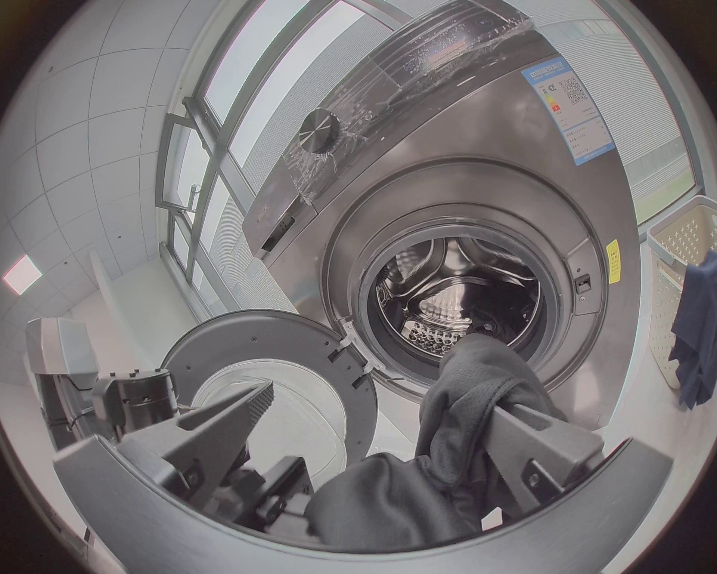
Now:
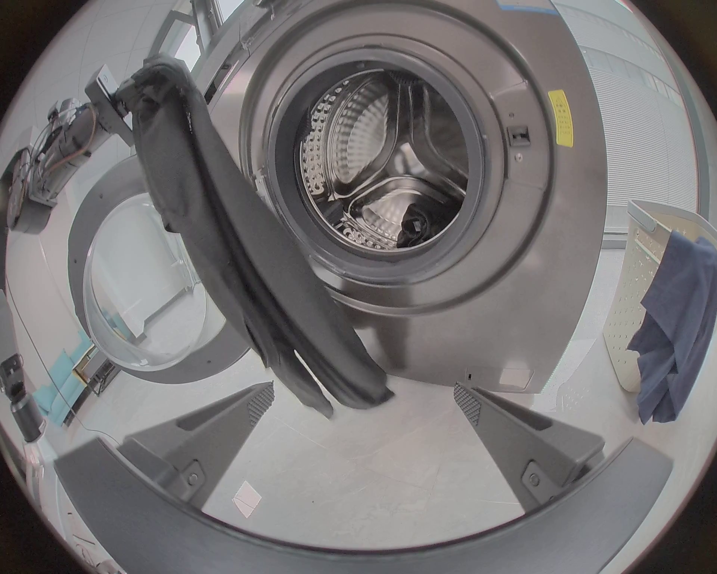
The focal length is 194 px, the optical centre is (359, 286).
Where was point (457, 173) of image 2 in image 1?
[503, 259]
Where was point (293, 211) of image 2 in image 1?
[386, 347]
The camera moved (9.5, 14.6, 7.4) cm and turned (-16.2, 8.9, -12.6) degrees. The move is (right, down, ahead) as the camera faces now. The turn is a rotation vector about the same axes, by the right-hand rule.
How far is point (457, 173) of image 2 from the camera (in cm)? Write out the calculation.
Match in image 1: (503, 259)
Lens distortion: too large to triangulate
Estimated depth ≈ 38.4 cm
